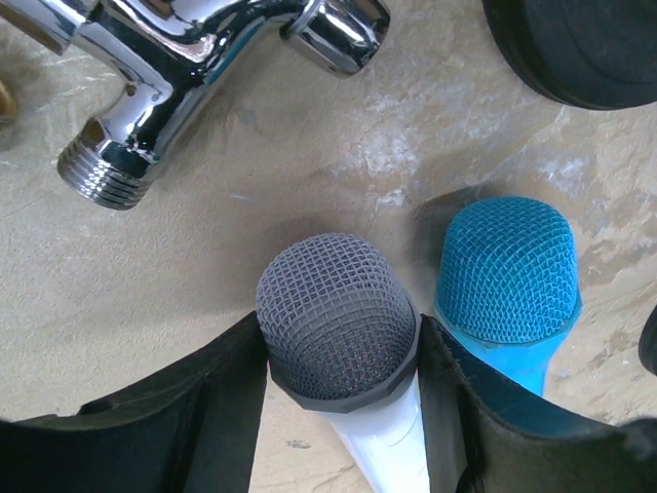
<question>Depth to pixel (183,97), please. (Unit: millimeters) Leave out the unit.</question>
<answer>100</answer>
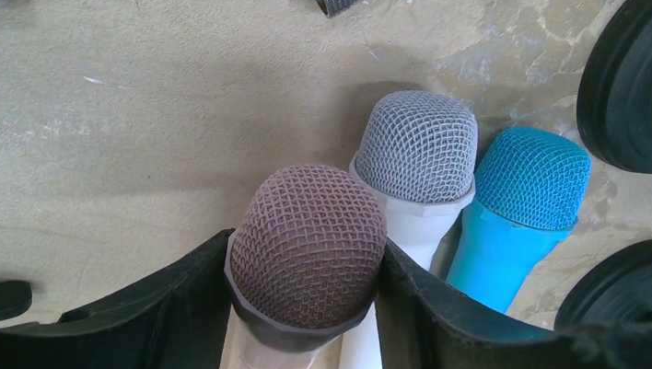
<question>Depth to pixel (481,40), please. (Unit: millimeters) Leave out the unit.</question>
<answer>166</answer>
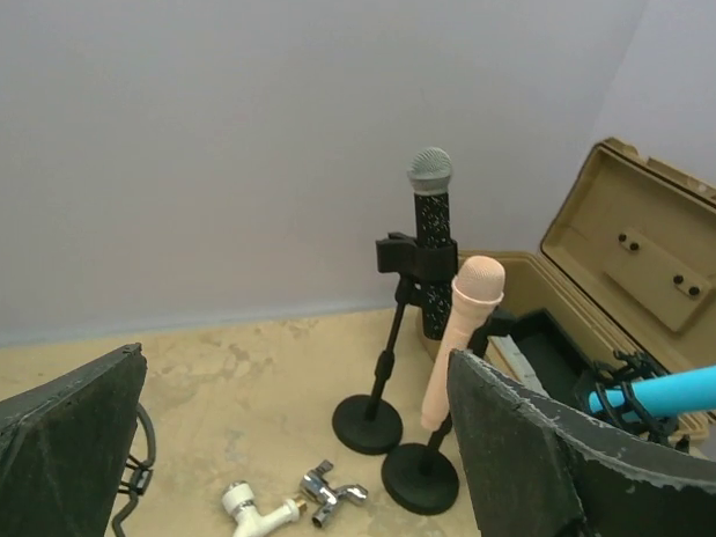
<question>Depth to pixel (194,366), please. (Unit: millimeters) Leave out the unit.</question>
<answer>804</answer>
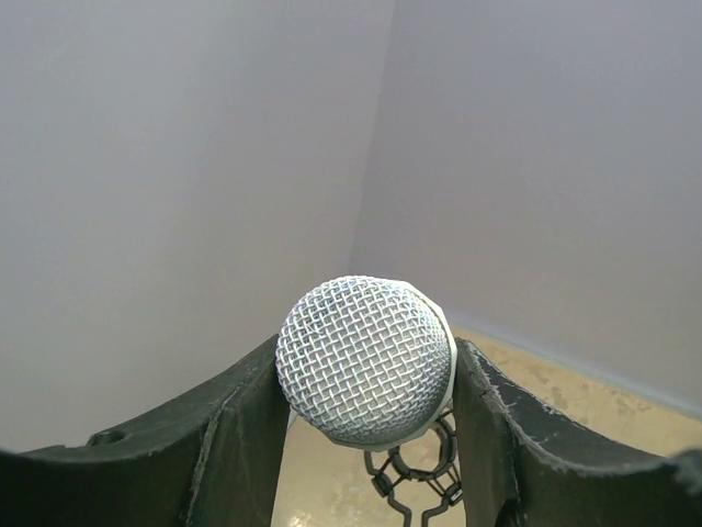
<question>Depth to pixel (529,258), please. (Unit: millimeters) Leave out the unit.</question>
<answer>810</answer>
